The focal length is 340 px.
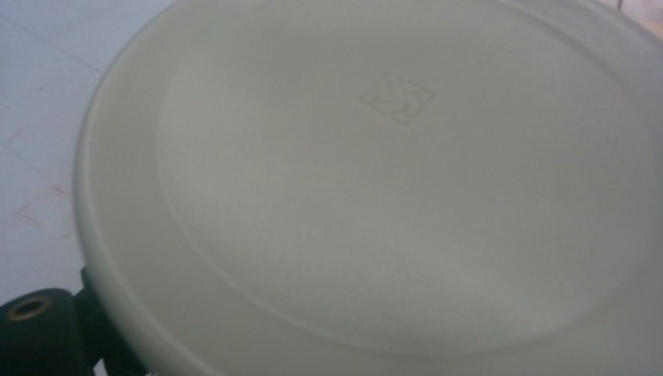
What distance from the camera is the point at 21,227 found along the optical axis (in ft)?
0.662

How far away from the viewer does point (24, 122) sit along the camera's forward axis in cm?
26.0

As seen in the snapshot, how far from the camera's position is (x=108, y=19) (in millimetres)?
359

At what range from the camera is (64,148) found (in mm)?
242

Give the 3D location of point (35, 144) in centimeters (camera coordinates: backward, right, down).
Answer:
(-24.5, -21.5, -3.1)

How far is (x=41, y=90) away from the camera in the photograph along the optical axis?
0.285 metres

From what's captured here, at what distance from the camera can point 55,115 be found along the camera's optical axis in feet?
0.869

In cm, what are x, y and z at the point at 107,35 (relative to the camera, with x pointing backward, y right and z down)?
(-33.8, -22.5, -15.3)

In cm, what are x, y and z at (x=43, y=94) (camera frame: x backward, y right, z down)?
(-28.1, -24.0, -7.7)

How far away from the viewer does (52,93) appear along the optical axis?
0.282 metres

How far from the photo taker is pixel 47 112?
26.7cm

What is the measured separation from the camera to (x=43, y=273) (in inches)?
7.26
